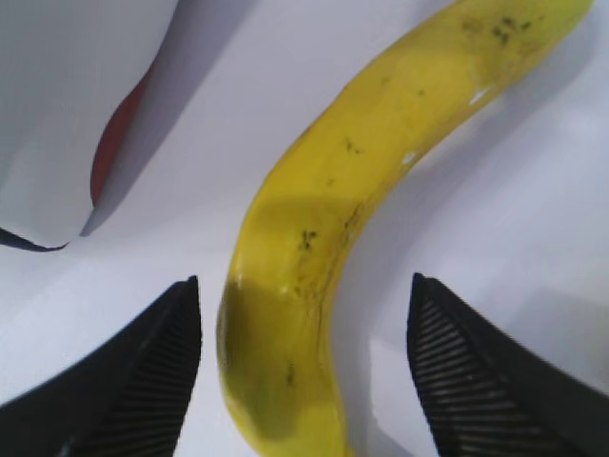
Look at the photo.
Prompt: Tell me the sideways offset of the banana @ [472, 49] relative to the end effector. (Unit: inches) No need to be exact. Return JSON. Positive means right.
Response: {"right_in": 2}

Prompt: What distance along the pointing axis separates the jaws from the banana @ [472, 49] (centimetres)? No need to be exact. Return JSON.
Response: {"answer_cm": 4}

